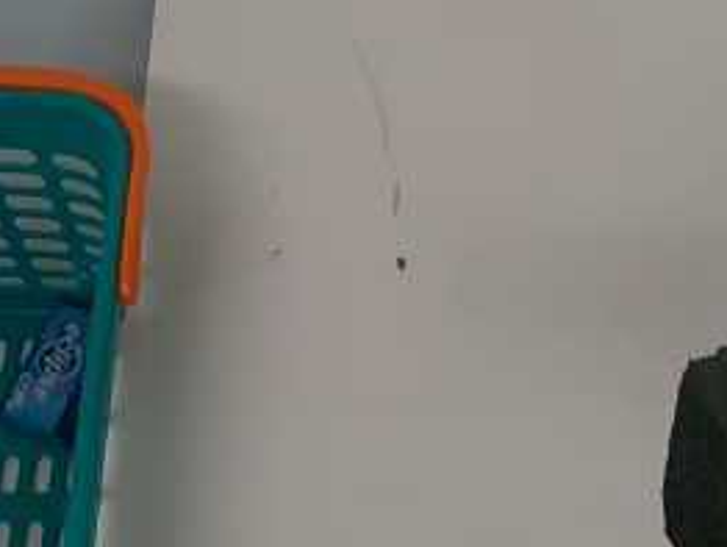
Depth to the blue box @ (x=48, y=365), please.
Roughly 610 mm
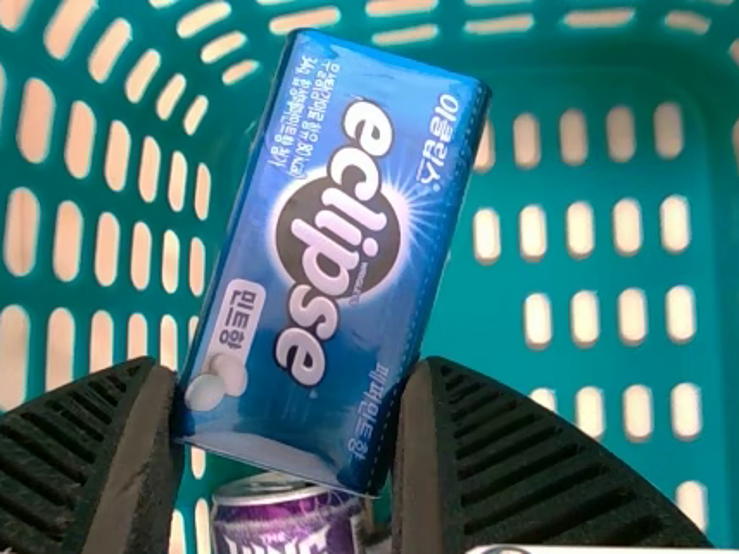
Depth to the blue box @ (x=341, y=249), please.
Roughly 118 mm
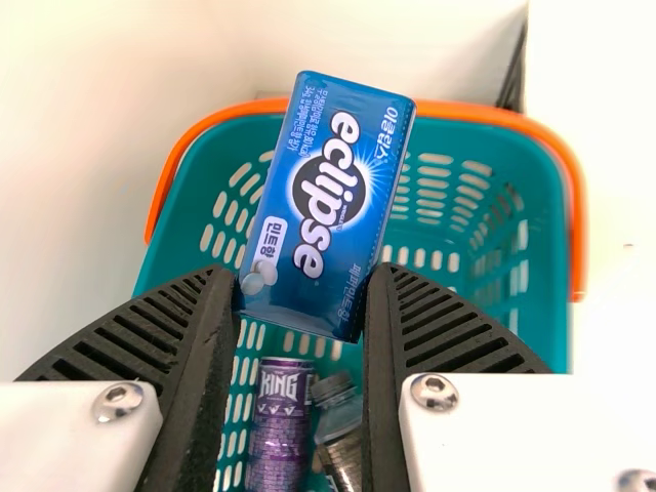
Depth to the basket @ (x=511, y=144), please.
Roughly 266 mm
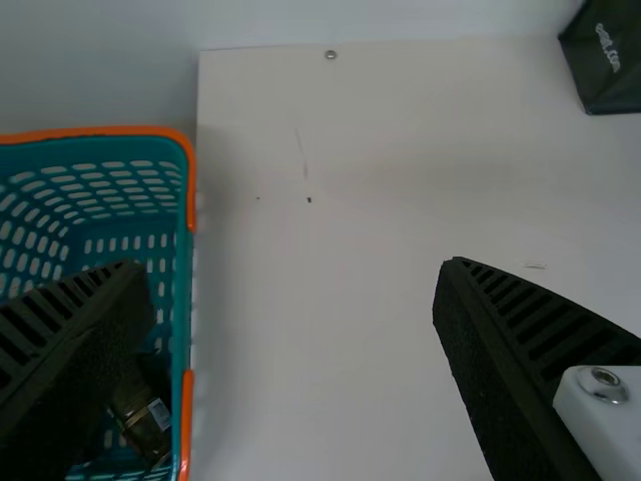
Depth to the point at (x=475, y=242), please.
Roughly 426 mm
